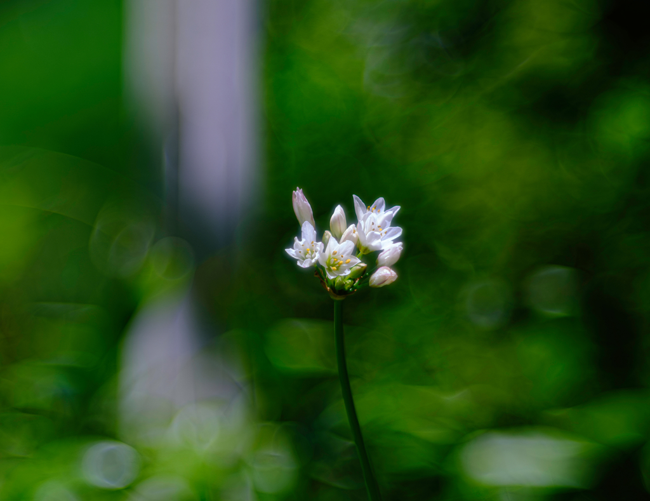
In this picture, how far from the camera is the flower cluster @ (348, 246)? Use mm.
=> The camera is 152 mm from the flower cluster @ (348, 246).
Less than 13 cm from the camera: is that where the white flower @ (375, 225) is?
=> No
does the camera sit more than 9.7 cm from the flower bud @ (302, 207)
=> Yes
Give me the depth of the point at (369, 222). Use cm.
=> 16.6 cm.
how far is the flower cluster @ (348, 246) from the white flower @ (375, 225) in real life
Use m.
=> Around 0.022 m, point to point.
